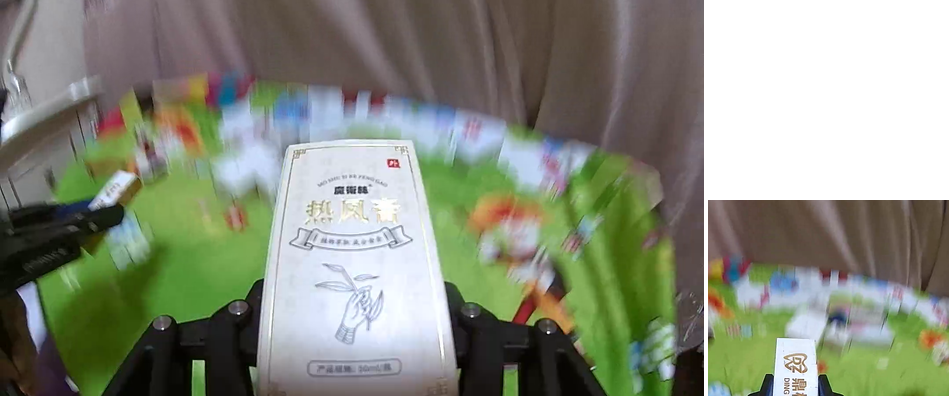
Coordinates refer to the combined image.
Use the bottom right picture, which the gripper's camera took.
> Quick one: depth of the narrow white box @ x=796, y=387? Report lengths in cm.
About 9.8 cm.
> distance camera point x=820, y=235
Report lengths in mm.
About 505 mm.
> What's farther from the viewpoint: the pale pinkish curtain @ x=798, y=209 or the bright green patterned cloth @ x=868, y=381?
The pale pinkish curtain.
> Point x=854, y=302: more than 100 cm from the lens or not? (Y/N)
N.
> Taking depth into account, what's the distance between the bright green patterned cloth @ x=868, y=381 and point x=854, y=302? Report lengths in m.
About 0.307 m.
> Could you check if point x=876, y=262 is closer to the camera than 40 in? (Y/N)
Y.
